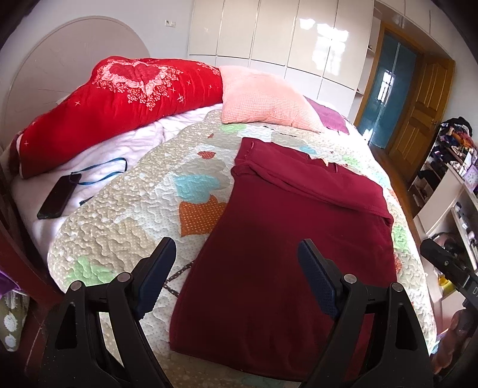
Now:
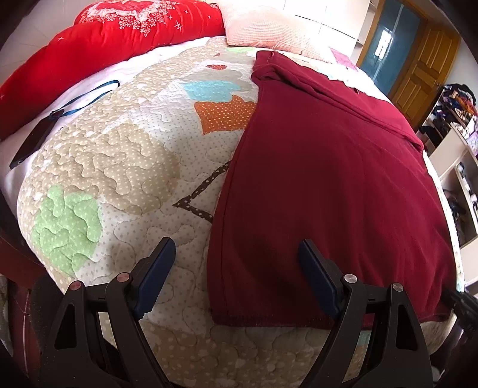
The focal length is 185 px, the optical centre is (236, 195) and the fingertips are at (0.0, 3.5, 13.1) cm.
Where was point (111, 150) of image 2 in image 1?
[120, 239]
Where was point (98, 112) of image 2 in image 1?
[110, 198]
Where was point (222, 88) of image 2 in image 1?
[204, 185]
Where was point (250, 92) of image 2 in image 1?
[226, 189]
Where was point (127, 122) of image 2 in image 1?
[131, 217]
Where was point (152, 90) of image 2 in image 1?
[151, 182]
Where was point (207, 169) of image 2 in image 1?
[179, 264]
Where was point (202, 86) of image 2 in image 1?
[190, 181]
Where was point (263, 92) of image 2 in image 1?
[234, 192]
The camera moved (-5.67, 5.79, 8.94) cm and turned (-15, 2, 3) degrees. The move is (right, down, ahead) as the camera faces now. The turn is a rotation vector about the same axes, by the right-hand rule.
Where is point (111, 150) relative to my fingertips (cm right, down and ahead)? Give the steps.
Match in image 1: (120, 239)
Lens distortion: too large to triangulate
Depth: about 15.0 cm
Right of the camera: about -12.5 cm
Down from the camera: about -4.5 cm
Offset = (right, down, depth) - fingertips = (-12.5, -4.5, 15.0) - (0.0, 3.5, 13.1) = (-12.5, -8.0, 1.9) cm
Between the fingers? no
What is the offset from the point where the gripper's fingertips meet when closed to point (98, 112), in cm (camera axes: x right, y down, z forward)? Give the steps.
Match in image 1: (110, 198)
Lens distortion: too large to triangulate
Depth: about 18.3 cm
Right of the camera: about -19.0 cm
Down from the camera: about -11.5 cm
Offset = (right, down, depth) - fingertips = (-19.0, -11.5, 18.3) - (0.0, 3.5, 13.1) = (-19.0, -15.0, 5.2) cm
Between the fingers? no
